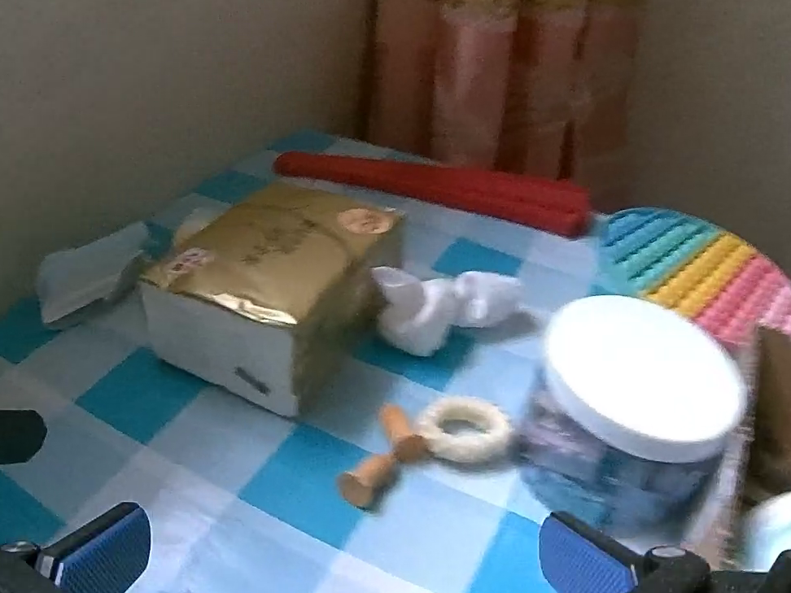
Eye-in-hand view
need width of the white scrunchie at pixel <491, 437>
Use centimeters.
4.8
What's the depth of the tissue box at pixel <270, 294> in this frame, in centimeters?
28.5
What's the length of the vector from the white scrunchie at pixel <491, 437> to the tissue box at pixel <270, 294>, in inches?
5.0
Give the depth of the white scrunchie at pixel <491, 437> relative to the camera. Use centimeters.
28.6
